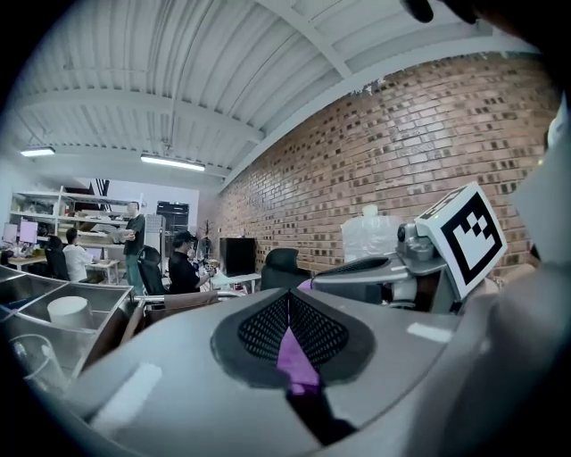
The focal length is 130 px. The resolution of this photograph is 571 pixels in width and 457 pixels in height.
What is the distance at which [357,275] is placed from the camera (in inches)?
4.63

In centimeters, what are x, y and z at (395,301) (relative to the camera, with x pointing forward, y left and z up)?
(8.9, -9.9, -7.3)

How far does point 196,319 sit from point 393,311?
0.110 m

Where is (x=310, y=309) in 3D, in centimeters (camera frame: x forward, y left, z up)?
(7.8, -1.6, -5.8)

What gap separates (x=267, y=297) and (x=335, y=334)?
51 mm

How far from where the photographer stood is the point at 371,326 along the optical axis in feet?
0.162

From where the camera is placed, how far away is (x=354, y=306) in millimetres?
71

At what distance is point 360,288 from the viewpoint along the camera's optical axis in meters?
0.108

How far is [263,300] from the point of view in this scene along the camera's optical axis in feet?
0.274

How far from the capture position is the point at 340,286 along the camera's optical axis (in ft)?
0.392

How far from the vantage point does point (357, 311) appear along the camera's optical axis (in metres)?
0.065

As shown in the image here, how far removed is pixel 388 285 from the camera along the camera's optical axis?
0.322 ft

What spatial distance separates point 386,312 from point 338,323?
0.030m

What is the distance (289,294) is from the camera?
9.8cm

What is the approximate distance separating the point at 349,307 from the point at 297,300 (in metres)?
0.038

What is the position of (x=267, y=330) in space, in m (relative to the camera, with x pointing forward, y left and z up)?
(0.074, 0.012, -0.073)
